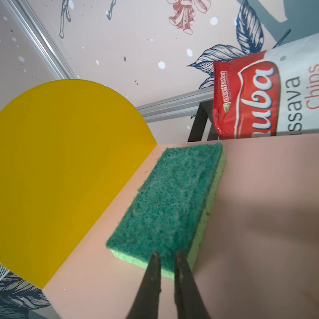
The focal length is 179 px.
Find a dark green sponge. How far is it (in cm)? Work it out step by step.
Pixel: (170, 204)
Edges: (144, 267), (192, 145)
Size in pixels = sqrt((192 - 144)**2 + (267 - 145)**2) = 131 px
Physical size ~ 11.3 cm
Distance from the camera = focal length * physical size / size in pixels = 179 * 11.3 / 131 = 15.4 cm
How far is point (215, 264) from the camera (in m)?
0.112
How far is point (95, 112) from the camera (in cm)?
19.9
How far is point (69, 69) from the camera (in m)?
0.531
